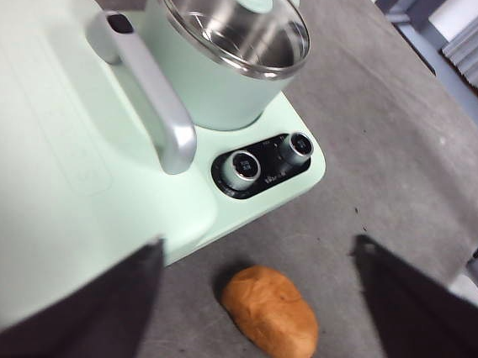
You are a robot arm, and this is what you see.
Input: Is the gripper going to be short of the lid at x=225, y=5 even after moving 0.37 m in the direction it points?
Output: no
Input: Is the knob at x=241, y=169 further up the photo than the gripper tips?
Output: yes
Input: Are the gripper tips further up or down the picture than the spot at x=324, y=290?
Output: up
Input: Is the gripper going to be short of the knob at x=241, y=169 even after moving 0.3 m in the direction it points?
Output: no
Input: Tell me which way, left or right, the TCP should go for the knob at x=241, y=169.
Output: left
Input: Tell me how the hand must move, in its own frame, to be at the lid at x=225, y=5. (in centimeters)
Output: 3.2 cm left, 7.8 cm up, 27.1 cm forward
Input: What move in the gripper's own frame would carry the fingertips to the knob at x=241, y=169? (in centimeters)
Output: 1.8 cm left, 6.1 cm down, 21.4 cm forward
